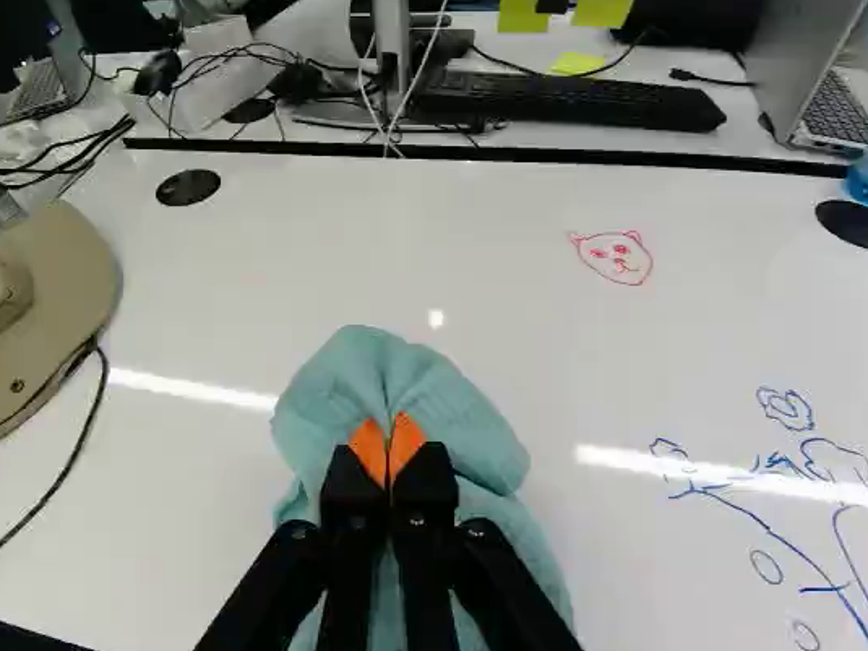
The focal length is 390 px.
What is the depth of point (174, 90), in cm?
59.3
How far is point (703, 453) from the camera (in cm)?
28.8
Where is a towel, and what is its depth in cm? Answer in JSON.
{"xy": [367, 374], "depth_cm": 20.4}
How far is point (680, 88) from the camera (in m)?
0.569
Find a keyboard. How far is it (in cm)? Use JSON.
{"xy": [458, 98], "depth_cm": 56.7}
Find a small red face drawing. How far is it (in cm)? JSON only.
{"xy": [617, 254], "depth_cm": 41.6}
